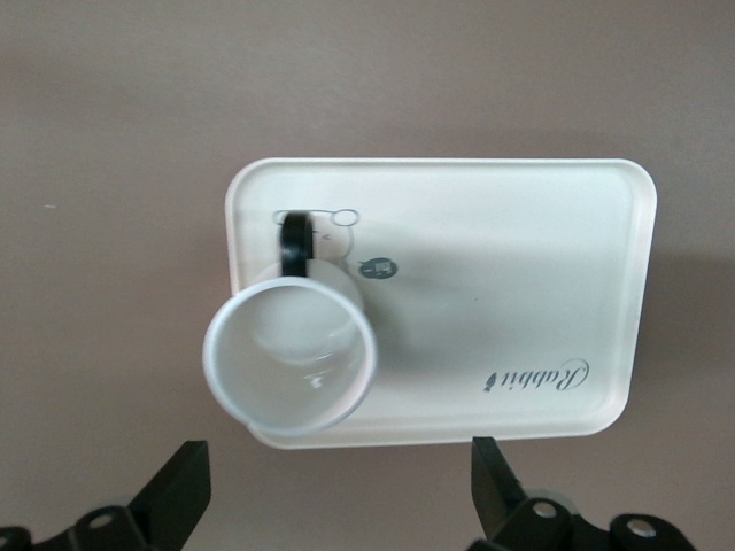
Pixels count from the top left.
Prompt: If a marble started at the tray at pixel <498, 269> and rolled straight toward the left edge of the photo, would it cross the photo's centre line?
Response: Yes

Prompt: Is nudging the cup to the left in the camera frame the way to close the gap between it and the gripper?
Response: No

Prompt: If the gripper sweeps from the far left of the camera view to the far right, does it pass the cup after or before passing its current position?
Response: Before

